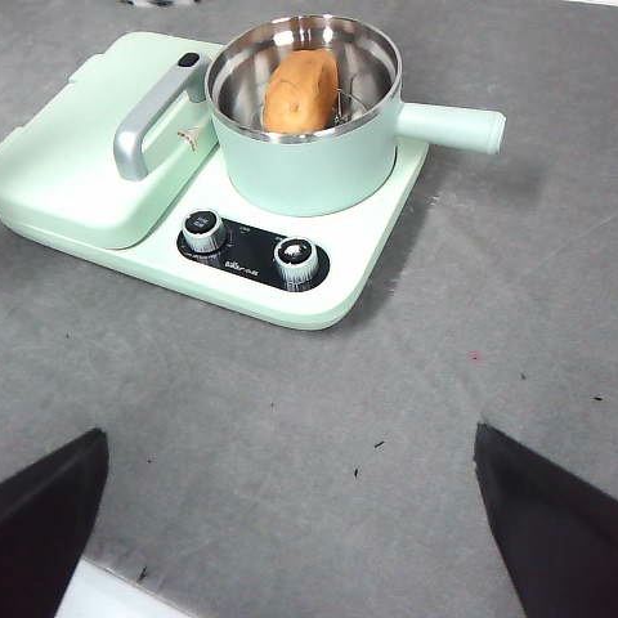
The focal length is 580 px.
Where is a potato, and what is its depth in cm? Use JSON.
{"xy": [301, 93], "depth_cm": 45.3}
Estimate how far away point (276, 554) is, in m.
0.39
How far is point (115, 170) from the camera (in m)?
0.49
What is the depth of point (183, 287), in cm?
48.1
